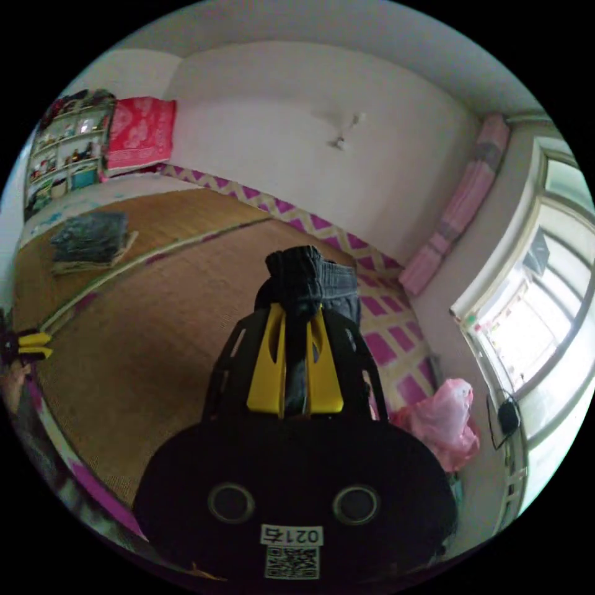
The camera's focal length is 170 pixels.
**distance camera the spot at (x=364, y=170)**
Around 137.5 cm

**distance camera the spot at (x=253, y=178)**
Around 165.5 cm

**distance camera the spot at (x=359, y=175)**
Around 141.2 cm

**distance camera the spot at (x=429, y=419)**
Around 49.2 cm

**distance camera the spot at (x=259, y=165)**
Around 157.1 cm

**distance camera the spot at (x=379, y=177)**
Around 137.0 cm

